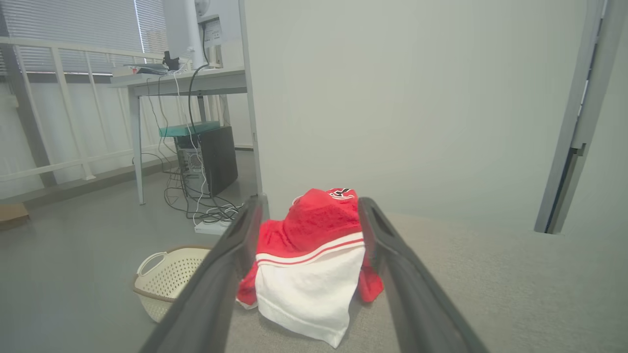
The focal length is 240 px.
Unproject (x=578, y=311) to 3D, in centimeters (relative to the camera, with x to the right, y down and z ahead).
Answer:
(29.5, 14.0, 24.9)

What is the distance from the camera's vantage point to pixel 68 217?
145.2cm

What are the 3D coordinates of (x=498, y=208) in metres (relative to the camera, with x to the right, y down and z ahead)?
(0.542, 0.061, 0.694)

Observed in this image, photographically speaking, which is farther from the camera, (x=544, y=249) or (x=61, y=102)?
(x=61, y=102)

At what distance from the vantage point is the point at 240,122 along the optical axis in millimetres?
2801

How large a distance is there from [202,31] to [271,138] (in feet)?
2.149

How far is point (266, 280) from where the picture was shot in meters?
0.276

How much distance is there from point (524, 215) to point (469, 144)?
0.858 ft

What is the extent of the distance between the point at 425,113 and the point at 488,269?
50.4 cm

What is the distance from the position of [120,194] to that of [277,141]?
165.1 centimetres

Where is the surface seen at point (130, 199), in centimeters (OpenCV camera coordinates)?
(-134.4, 9.1, 171.6)

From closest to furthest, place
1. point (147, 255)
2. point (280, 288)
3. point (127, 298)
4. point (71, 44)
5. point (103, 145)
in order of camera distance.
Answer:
point (280, 288)
point (127, 298)
point (147, 255)
point (71, 44)
point (103, 145)

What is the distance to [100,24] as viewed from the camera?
72.25 inches

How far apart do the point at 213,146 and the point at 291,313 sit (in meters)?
1.587

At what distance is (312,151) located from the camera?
881 millimetres

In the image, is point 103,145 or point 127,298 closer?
point 127,298

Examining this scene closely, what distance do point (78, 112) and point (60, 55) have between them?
1.343 feet

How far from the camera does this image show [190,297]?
63 mm

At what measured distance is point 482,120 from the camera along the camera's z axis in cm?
64.8

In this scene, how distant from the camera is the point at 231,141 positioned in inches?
75.64

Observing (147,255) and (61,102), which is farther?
(61,102)

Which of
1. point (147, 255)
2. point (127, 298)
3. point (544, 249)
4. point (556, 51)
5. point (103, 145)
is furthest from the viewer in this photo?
point (103, 145)

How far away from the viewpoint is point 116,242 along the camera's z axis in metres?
1.180
